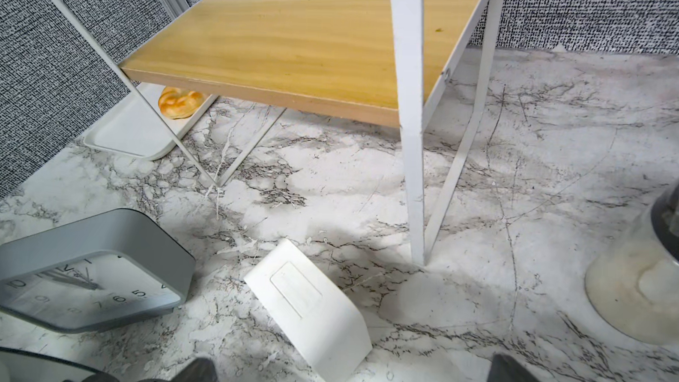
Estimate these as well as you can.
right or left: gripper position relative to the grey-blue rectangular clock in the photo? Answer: right
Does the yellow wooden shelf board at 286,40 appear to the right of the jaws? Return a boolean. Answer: false
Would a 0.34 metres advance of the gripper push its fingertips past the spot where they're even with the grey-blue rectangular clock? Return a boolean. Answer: true
